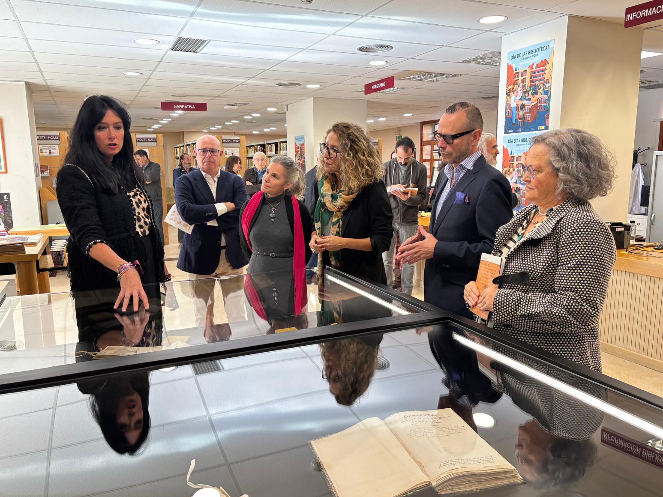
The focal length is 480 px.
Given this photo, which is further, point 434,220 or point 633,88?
point 633,88

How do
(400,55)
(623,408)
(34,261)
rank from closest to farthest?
(623,408) < (34,261) < (400,55)

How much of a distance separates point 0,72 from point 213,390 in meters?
7.29

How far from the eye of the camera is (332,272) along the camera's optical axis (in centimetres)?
223

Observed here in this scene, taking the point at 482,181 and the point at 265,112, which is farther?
the point at 265,112

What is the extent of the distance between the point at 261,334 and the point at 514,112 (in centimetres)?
445

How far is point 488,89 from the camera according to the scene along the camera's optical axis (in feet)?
28.0

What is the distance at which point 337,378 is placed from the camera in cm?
114

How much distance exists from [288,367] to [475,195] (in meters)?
1.32

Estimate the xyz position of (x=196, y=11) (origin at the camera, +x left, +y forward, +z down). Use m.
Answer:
(1.15, 4.11, -2.03)

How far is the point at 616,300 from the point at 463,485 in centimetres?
388

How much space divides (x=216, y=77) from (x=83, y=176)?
5.78 m

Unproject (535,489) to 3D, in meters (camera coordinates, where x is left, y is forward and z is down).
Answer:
(-0.33, 0.77, 0.39)

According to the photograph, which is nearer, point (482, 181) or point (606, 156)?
point (606, 156)

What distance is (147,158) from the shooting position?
8.32 metres

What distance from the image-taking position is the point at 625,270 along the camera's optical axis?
3.90 metres

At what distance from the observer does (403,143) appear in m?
6.06

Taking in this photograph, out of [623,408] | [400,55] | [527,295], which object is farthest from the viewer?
[400,55]

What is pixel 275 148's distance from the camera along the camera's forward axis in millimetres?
13391

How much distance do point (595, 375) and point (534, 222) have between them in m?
0.74

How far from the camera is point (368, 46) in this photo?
212 inches

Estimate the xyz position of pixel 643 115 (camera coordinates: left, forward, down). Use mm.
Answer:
(-5814, 8910, -2468)

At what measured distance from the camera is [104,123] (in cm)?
195
